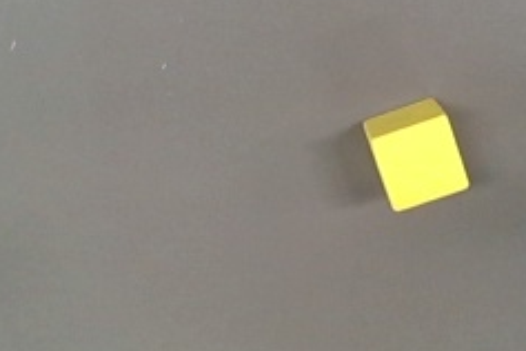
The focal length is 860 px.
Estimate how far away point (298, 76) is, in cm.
56.0
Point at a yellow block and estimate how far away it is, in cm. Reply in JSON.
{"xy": [409, 138], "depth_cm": 52.4}
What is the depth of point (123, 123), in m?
0.568
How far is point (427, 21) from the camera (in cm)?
55.1
